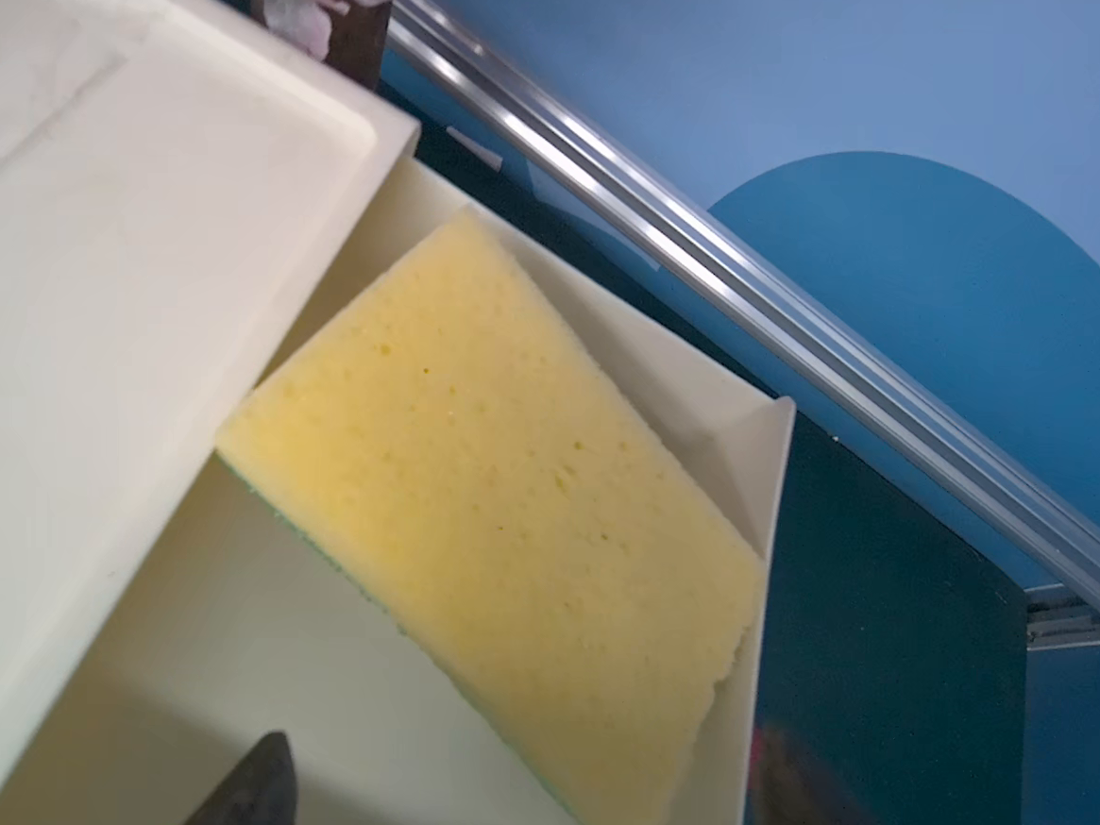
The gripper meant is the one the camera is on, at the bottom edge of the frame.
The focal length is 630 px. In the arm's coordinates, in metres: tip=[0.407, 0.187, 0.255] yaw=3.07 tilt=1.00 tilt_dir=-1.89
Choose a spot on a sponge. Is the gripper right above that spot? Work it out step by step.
Sponge: pixel (444, 443)
Spot straight below the gripper: (460, 782)
Error right in the image ≈ -0.008 m
Error up in the image ≈ 0.065 m
Image right, in the arm's axes = (cos(yaw), sin(yaw)) = (cos(3.07), sin(3.07)) = (-0.997, 0.072)
Image up, in the arm's axes = (-sin(yaw), cos(yaw)) = (-0.072, -0.997)
Move = error right × image right + error up × image up = -0.008 × (-0.997, 0.072) + 0.065 × (-0.072, -0.997) = (0.003, -0.065) m
New position = tip + move = (0.407, 0.187) + (0.003, -0.065) = (0.410, 0.122) m
Distance to move = √(0.003² + (-0.065)²) = 0.065 m
Lined up (within 0.02 m)? 0.065 ≥ 0.02, so no
